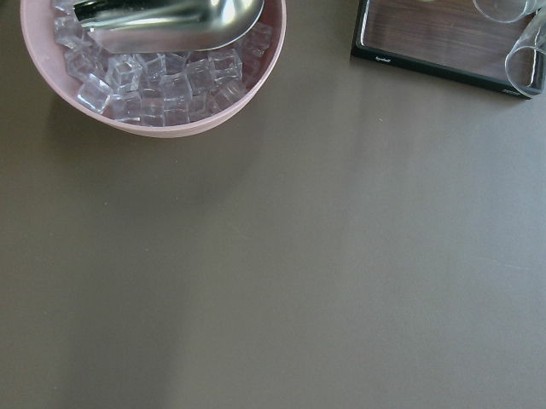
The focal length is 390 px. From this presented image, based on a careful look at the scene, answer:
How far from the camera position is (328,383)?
362 mm

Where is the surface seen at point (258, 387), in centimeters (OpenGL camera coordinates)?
(-1.4, -16.6, -35.5)

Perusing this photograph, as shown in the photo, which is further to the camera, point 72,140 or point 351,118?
point 351,118

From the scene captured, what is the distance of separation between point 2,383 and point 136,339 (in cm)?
11.4

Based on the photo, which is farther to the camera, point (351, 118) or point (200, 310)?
point (351, 118)

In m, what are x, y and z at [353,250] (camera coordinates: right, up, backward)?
(0.077, -0.046, -0.384)

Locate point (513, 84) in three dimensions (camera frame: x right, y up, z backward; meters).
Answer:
(0.255, 0.126, -0.419)

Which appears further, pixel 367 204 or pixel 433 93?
pixel 433 93

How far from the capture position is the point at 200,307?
360 mm

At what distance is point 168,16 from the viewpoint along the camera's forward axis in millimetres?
305

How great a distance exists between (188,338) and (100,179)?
0.168 meters

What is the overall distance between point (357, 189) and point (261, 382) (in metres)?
0.203

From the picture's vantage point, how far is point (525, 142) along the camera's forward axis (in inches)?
16.64

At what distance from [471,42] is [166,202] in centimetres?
36.7

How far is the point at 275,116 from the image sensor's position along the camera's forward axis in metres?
0.396

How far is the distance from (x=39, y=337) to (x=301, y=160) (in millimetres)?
285

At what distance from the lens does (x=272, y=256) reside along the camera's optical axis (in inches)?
14.74

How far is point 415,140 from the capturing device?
0.409 metres

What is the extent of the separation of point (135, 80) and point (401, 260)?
0.294 metres

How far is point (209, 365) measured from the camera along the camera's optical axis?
13.90 inches

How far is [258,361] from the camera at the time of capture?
35.8 cm
